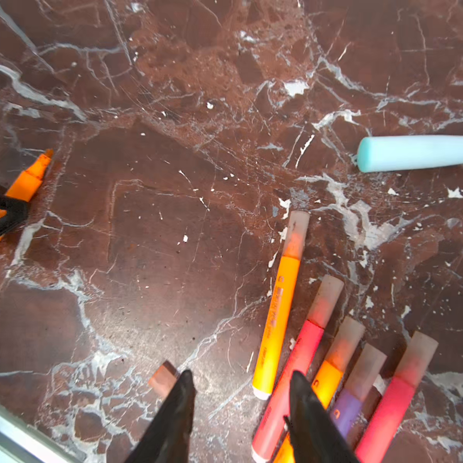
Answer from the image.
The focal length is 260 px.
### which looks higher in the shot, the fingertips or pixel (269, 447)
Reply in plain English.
The fingertips are higher in the shot.

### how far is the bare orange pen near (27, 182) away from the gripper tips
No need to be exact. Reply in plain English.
Distance from the fingertips to the bare orange pen near (27, 182): 238 millimetres.

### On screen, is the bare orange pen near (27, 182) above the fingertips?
Yes.

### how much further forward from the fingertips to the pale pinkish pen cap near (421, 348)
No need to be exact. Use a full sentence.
For the fingertips to be even with the pale pinkish pen cap near (421, 348), the arm must advance 71 millimetres.

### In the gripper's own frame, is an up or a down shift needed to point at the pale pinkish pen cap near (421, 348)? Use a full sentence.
In gripper coordinates, the vertical direction toward the pale pinkish pen cap near (421, 348) is down.

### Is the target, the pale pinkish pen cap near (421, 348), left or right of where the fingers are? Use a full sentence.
To center on the pale pinkish pen cap near (421, 348), the arm must translate right.

